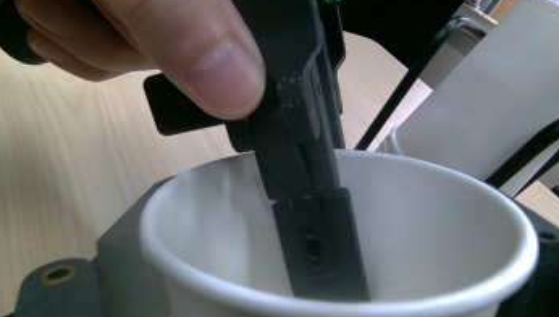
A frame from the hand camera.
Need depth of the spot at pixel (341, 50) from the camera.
13.5 centimeters
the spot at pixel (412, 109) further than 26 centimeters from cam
Yes
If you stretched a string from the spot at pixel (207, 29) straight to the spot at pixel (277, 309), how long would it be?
5.0 centimeters
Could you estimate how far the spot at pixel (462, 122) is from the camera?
16.3 centimeters
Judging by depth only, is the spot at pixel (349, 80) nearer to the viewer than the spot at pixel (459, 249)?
No
